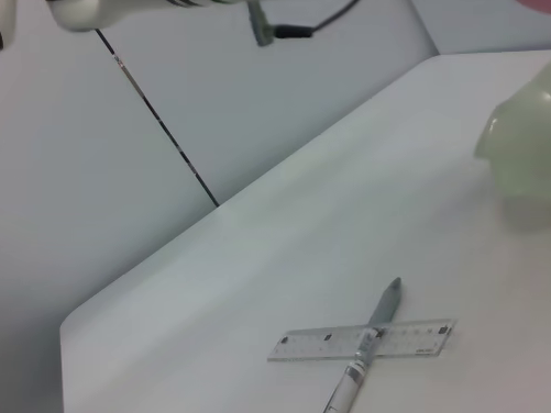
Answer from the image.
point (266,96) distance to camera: 34.0 inches
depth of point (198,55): 32.6 inches
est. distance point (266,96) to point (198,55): 4.0 inches
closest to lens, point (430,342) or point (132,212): point (430,342)
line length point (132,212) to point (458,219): 17.9 inches
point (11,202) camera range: 30.8 inches
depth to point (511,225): 18.4 inches
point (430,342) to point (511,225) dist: 4.4 inches
